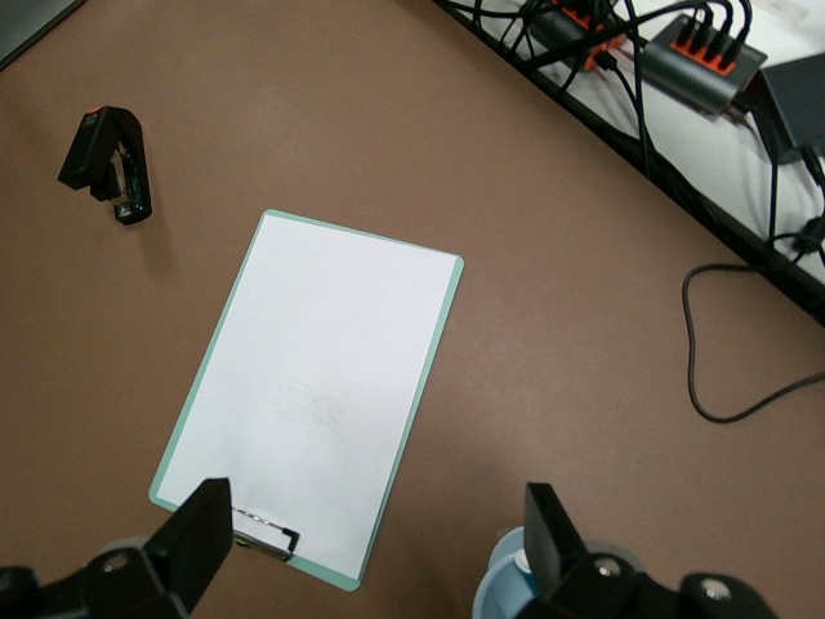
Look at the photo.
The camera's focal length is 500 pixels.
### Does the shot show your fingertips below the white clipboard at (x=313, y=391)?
Yes.

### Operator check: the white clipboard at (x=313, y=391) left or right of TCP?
From what I can see, left.

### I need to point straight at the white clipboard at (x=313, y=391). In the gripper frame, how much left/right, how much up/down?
Shift 8.1cm to the left and 4.9cm down.

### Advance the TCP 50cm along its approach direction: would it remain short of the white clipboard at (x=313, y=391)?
no

